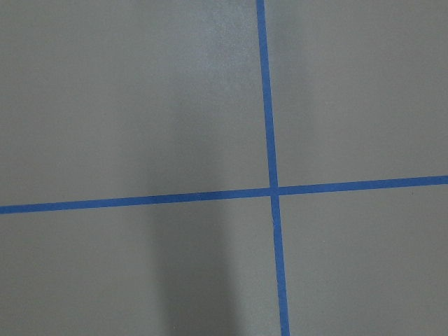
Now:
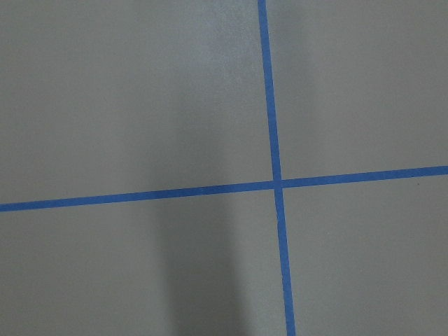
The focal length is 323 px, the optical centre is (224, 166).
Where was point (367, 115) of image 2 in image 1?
[363, 125]
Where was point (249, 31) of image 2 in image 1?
[248, 40]
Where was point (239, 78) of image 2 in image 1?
[237, 85]
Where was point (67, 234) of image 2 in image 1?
[63, 238]
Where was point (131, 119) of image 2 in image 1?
[129, 124]
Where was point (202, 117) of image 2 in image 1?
[200, 124]
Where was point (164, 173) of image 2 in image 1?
[162, 178]
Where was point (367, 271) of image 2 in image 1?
[362, 278]
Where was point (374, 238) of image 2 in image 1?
[368, 246]
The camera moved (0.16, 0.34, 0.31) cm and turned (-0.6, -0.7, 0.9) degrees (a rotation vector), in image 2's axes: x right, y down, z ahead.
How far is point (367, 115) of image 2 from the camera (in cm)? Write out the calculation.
In image 1: (363, 125)
Lens distortion: small
With the camera's turn undone = (363, 125) rotated by (0.6, 0.7, -0.9) degrees = (367, 119)
Shift in y = 119 − 115 = 4 px, too small to triangulate
Depth ≈ 37.6 cm
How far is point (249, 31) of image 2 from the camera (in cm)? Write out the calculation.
In image 1: (248, 40)
Lens distortion: small
With the camera's turn undone = (248, 40) rotated by (0.6, 0.7, -0.9) degrees = (250, 36)
Shift in y = 36 − 31 = 5 px, too small to triangulate
Depth ≈ 39.5 cm
